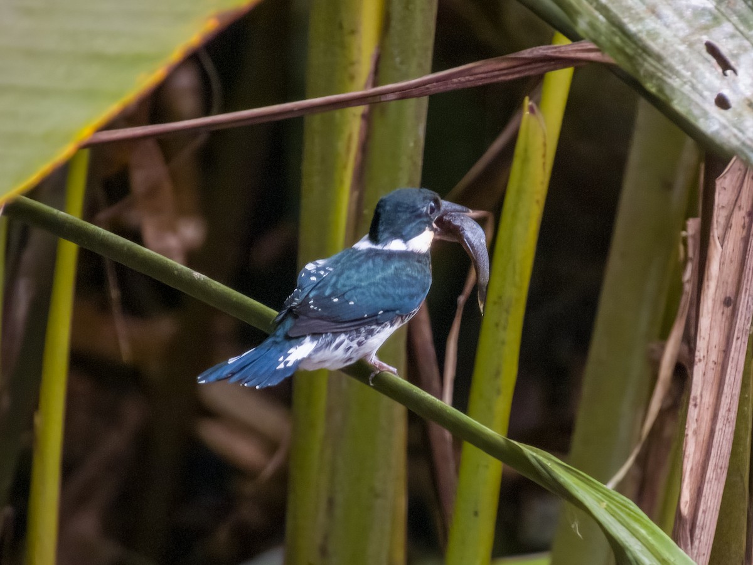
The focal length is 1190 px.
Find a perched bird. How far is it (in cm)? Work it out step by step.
Location: (351, 294)
Opposite edges: (200, 382), (455, 204)
Apparent size = √((455 - 200)² + (382 - 204)²) = 311 px
Actual size ≈ 23.3 cm
Depth = focal length × actual size / apparent size = 1190 × 23.3 / 311 = 89.2 cm
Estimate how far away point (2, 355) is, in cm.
100.2
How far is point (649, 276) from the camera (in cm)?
86.5
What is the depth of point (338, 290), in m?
0.900
